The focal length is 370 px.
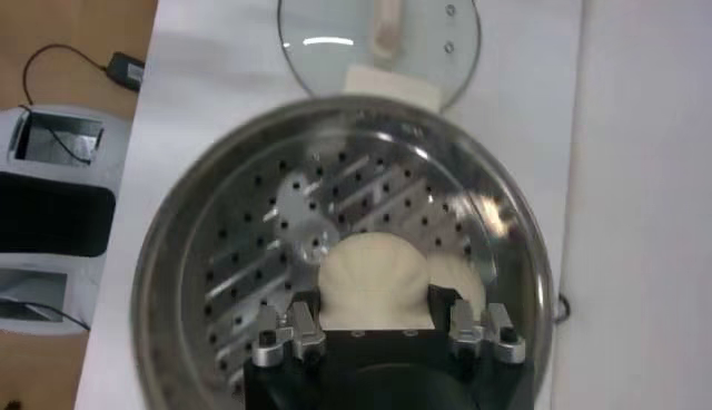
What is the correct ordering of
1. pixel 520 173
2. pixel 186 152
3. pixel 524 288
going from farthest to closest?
pixel 520 173 > pixel 186 152 > pixel 524 288

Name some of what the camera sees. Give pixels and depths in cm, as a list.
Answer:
- perforated tray (261, 262): 32.1 cm

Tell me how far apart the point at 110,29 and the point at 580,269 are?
1450mm

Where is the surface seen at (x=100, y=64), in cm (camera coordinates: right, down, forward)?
(-82.3, -46.9, 115.4)

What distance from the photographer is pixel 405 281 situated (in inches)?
8.93

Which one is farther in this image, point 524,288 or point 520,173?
point 520,173

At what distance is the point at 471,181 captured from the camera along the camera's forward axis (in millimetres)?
307

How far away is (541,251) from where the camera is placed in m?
0.276

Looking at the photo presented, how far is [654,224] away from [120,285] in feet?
2.288

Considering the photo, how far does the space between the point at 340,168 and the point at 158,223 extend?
156mm

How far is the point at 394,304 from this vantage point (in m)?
0.222

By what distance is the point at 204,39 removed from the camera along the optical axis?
47.8 centimetres

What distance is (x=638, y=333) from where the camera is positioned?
0.484 m

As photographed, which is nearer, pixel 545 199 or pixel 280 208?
pixel 280 208

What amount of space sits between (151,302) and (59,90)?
1267 millimetres

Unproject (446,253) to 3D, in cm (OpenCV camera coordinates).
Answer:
(7.9, 3.8, 33.2)

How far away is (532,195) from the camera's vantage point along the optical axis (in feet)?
1.687

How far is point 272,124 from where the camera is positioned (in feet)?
0.861
